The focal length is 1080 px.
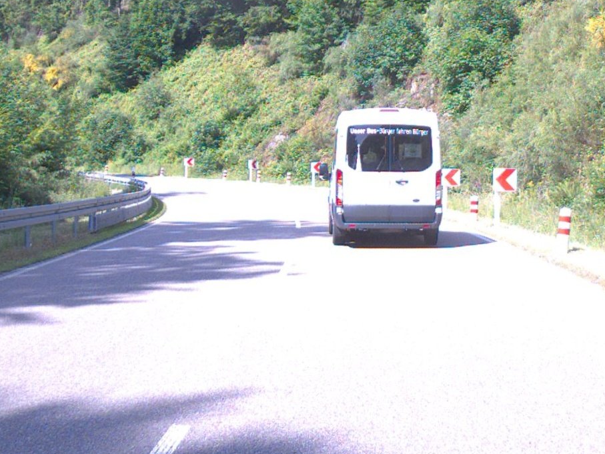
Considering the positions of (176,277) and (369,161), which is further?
(369,161)

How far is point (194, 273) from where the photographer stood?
15.4 m

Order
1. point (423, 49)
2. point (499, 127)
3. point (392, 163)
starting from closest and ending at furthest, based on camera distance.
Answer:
point (392, 163), point (499, 127), point (423, 49)

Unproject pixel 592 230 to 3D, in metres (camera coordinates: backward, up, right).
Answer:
(-22.95, -0.08, 6.29)

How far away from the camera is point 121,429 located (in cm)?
653

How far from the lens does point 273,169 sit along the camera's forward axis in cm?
7377

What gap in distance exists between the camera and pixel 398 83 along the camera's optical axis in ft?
230

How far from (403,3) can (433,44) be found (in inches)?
133

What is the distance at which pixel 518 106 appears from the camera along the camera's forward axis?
141 feet

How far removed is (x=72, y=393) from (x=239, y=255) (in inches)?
427

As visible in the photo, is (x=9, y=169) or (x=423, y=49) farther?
(x=423, y=49)

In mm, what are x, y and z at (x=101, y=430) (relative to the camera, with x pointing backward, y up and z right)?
(-6392, -1103, -1140)

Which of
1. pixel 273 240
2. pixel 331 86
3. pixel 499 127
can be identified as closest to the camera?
pixel 273 240

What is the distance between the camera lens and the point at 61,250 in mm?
19438

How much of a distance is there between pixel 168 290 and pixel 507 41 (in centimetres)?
5163

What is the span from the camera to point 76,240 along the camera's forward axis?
22.7 metres

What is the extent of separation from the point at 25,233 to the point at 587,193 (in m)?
13.5

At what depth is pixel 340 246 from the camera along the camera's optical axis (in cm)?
1995

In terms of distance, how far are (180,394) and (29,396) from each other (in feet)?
3.22

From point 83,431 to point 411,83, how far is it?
62.6 meters

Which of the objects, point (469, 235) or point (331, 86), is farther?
point (331, 86)

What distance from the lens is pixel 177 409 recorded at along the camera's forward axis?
6.92 meters

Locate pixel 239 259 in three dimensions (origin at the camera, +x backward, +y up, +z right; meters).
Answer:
(-17.70, -0.49, -1.00)
